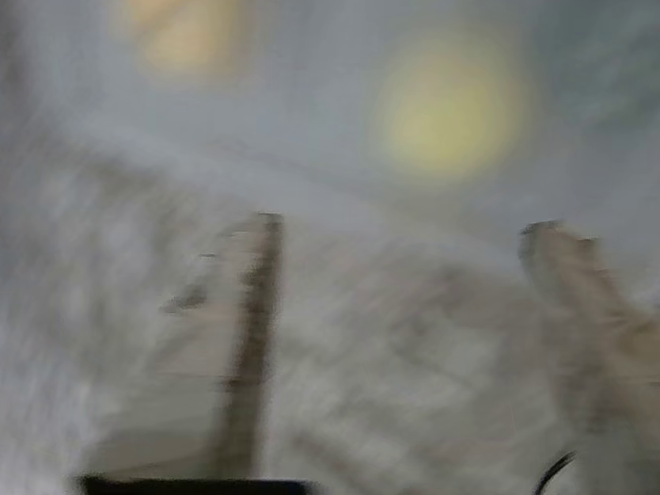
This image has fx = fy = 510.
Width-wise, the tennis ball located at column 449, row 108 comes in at 2.9 inches.
